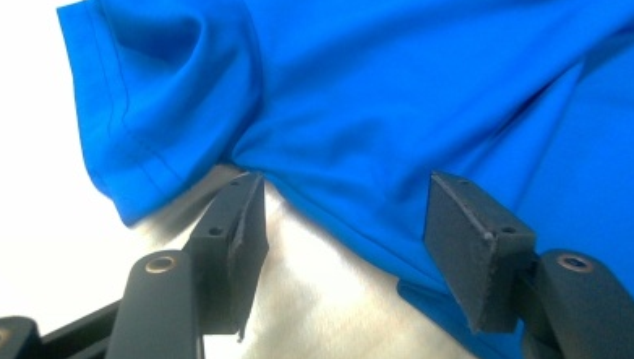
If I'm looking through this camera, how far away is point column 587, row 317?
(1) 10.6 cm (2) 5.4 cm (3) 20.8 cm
2
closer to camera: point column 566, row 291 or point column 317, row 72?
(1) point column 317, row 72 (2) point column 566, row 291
2
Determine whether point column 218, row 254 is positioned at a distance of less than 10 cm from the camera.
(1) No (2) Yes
2
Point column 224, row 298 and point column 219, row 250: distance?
1.0 cm
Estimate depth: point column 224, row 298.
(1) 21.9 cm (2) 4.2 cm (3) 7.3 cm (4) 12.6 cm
3
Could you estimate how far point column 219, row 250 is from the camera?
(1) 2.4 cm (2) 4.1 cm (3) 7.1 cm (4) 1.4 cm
3
